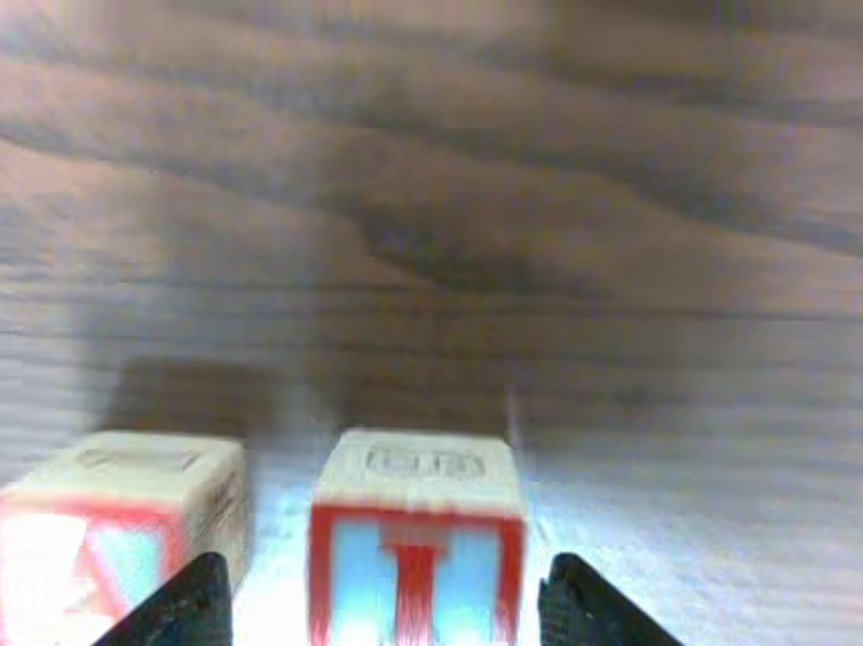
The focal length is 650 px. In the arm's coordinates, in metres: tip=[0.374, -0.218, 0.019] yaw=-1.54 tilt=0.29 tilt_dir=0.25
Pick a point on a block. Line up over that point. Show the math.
Block: at (418, 500)
Spot straight below the gripper: (373, 592)
Gap right in the picture ≈ 0.005 m
Gap up in the picture ≈ 0.016 m
Picture right, in the arm's axes = (cos(yaw), sin(yaw)) = (cos(-1.54), sin(-1.54)) = (0.031, -1.000)
Picture up, in the arm's axes = (-sin(yaw), cos(yaw)) = (1.000, 0.031)
Move = gap right × picture right + gap up × picture up = 0.005 × (0.031, -1.000) + 0.016 × (1.000, 0.031) = (0.016, -0.005) m
New position = tip + move = (0.374, -0.218) + (0.016, -0.005) = (0.390, -0.223) m
Distance to move = √(0.016² + (-0.005)²) = 0.017 m
Lined up to begin with (within 0.02 m)? 0.017 < 0.02, so yes
